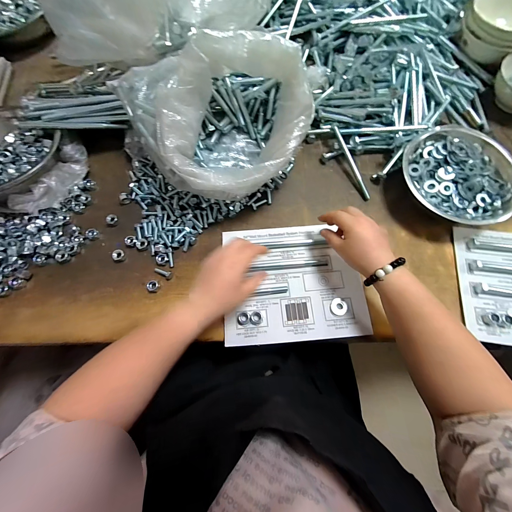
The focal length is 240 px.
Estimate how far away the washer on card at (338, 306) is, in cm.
37.9
